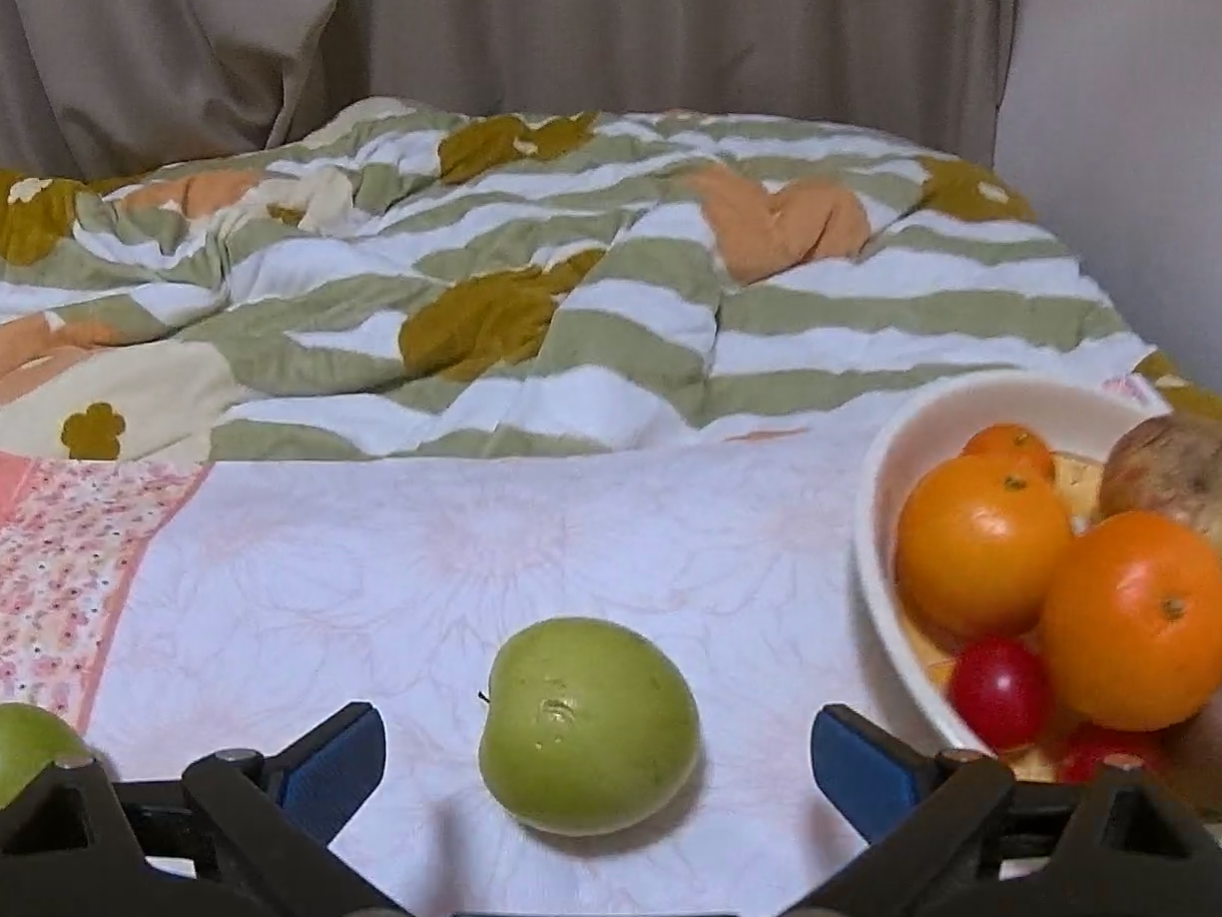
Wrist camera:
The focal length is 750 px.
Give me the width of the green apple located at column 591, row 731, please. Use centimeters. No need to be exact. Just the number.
5
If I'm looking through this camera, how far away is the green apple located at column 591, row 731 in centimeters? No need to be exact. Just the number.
16
